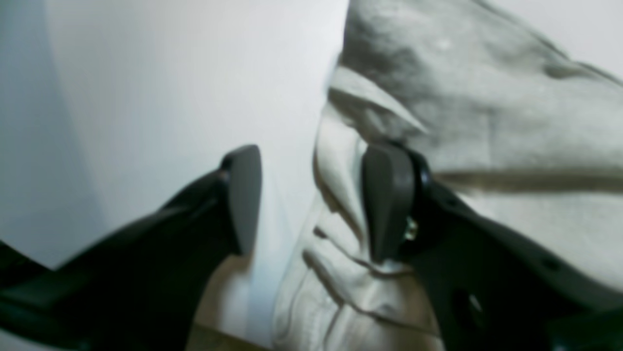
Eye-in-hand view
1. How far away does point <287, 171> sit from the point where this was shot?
I'd say 4.7 inches.
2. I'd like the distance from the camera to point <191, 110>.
4.8 inches, roughly.
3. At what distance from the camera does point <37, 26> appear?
It's about 5.0 inches away.
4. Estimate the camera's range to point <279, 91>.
It's about 4.6 inches away.
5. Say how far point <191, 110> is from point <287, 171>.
Straight line: 2.1 inches.
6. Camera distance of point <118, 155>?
Its depth is about 5.0 inches.
